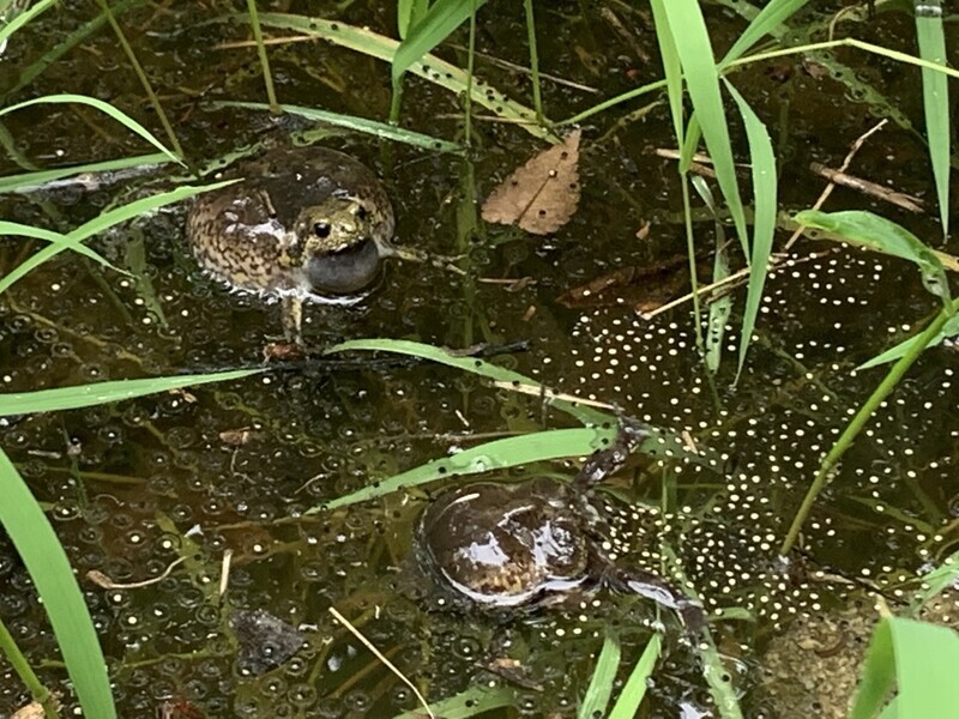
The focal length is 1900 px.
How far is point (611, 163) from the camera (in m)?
0.613
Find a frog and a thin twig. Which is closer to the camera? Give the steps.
Frog: at (538, 539), depth ≈ 50.7 cm
Thin twig: at (832, 185), depth ≈ 60.4 cm
Depths: 50.7 < 60.4
Closer to the camera: frog
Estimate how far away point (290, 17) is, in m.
0.639
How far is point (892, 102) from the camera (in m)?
0.632
